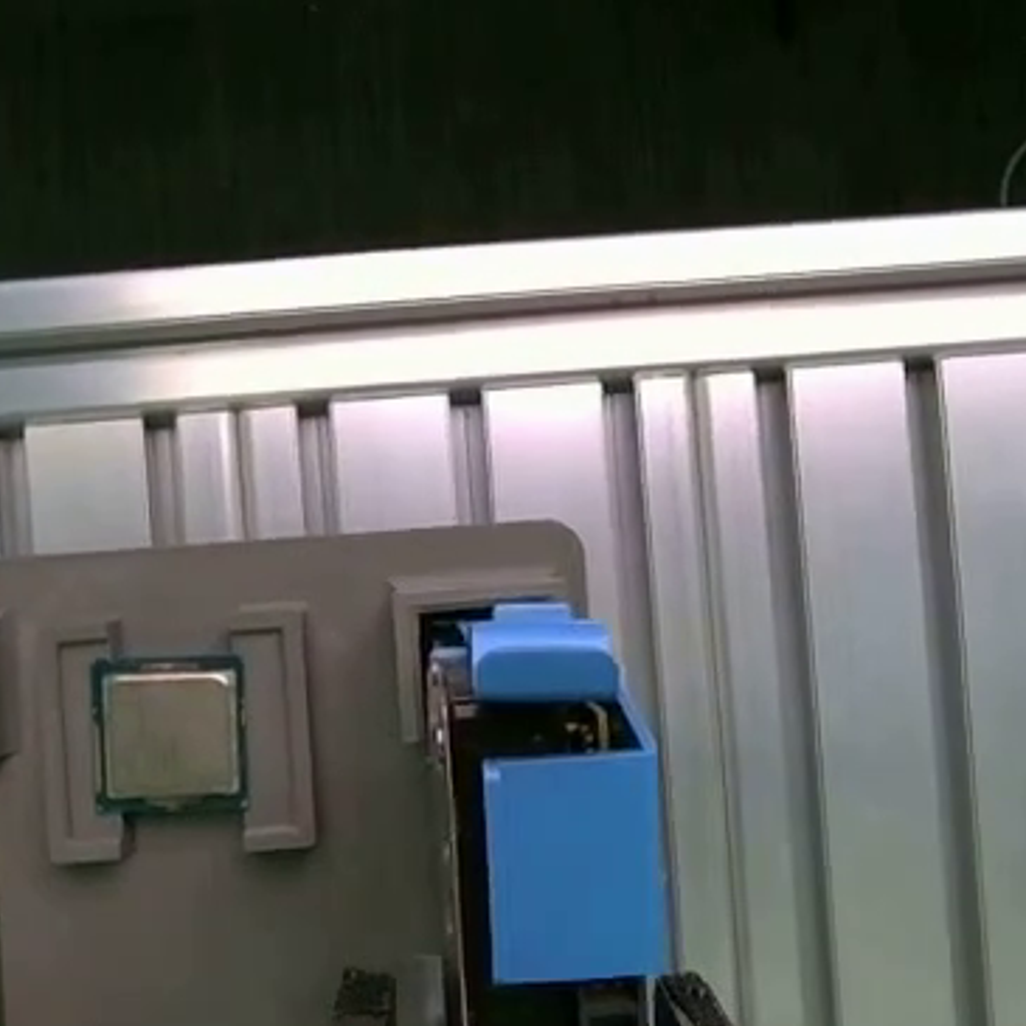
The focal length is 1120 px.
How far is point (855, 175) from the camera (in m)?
1.079
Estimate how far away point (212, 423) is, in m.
0.286
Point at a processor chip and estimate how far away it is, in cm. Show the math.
Position in the image: (164, 712)
Edge pixels: (168, 661), (168, 810)
Apparent span = 810 - 661 = 149 px
Real span ~ 3.6 cm
Distance from the camera = focal length * real span / apparent span = 1120 * 3.6 / 149 = 27.1 cm
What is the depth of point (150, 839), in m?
0.276
